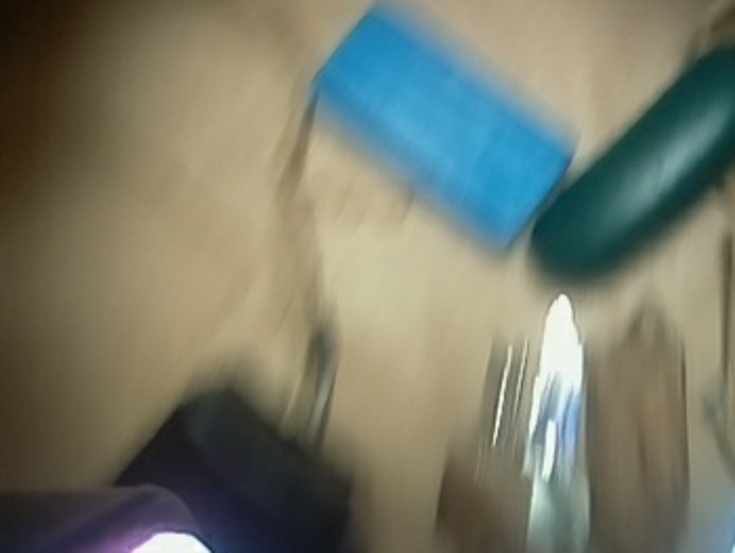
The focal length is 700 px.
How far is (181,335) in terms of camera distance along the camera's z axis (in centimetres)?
17.1

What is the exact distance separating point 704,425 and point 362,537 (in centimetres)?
8.5

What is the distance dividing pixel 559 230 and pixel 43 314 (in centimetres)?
12.5

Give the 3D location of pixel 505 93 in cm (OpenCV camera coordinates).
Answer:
(3.2, -4.3, 16.2)

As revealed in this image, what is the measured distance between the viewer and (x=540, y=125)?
15.9 cm

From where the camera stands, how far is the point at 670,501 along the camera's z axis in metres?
0.15

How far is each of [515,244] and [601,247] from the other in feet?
0.07

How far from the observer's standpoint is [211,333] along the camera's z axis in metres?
0.17

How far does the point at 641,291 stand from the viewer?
0.16 meters

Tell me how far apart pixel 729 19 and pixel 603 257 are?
6.9 centimetres

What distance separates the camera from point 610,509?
0.16 meters

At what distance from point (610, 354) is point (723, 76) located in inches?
2.71

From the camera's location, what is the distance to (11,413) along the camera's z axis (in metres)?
0.17

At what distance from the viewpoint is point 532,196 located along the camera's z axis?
6.23 inches

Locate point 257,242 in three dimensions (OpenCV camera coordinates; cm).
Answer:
(-2.7, -0.8, 17.1)

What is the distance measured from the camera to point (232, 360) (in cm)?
16.9

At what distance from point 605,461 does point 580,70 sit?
9.4cm

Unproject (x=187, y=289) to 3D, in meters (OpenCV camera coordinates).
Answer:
(-0.043, 0.003, 0.171)
